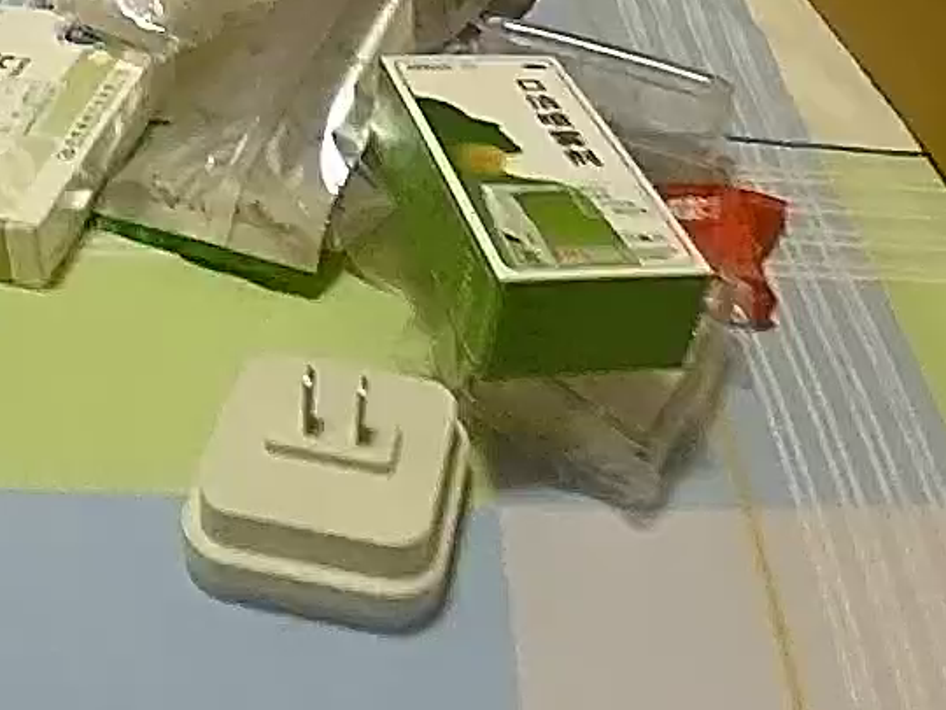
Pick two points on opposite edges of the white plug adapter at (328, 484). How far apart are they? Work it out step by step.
Actual size ≈ 5.9 cm
Edge pixels: (304, 612), (351, 369)
Size in the image = √((351 - 304)² + (612 - 369)²) = 248 px
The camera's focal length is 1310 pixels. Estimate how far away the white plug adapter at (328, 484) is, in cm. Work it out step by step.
Distance = focal length · actual size / size in the image = 1310 · 5.9 / 248 = 31.2 cm
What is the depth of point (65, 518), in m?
0.330
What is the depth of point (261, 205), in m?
0.384
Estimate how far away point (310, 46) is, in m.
0.399
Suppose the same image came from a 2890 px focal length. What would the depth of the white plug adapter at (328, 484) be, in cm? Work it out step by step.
Distance = focal length · actual size / size in the image = 2890 · 5.9 / 248 = 68.8 cm
